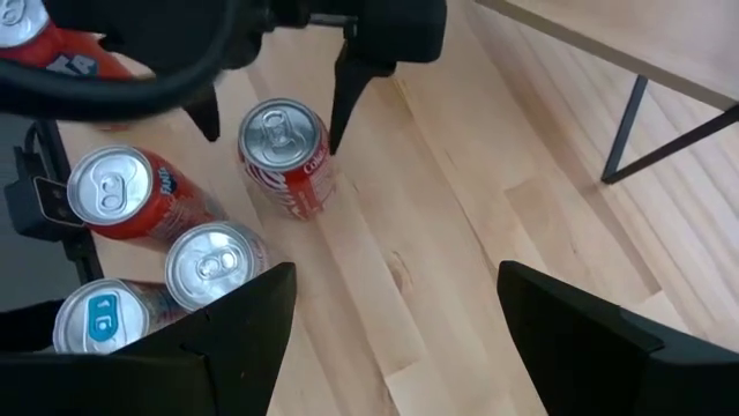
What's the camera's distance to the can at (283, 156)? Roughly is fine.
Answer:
25 cm
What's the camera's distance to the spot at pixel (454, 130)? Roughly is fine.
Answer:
39 cm
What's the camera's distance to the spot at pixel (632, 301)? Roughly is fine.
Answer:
35 cm
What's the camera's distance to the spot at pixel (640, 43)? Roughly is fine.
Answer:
25 cm
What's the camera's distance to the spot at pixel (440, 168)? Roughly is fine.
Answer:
38 cm
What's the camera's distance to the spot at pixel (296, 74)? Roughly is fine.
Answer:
40 cm
